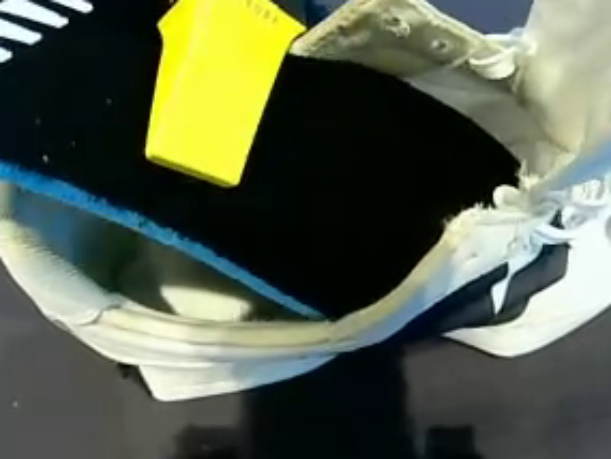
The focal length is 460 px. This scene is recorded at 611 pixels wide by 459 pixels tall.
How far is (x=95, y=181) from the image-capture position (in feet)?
0.246

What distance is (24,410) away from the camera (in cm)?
18.4

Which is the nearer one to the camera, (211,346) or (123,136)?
(123,136)

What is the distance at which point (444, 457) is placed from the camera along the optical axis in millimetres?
169

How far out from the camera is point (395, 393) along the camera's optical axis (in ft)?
0.596

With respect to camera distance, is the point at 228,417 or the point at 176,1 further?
the point at 228,417

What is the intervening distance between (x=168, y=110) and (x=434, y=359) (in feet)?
0.513

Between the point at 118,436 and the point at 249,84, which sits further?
the point at 118,436

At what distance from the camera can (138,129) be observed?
81mm

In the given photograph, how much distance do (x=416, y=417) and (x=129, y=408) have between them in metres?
0.129

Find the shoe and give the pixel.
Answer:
(579, 211)

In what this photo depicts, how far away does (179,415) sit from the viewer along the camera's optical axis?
0.597 feet

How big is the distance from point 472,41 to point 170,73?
0.080m

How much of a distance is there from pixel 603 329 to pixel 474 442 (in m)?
0.089

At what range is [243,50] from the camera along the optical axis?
85mm

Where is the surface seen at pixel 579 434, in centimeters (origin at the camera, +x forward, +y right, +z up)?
(16.8, 12.9, -9.2)

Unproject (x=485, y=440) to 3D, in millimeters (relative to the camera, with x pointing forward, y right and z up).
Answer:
(171, 79, -91)

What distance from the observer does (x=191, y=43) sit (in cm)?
7.8
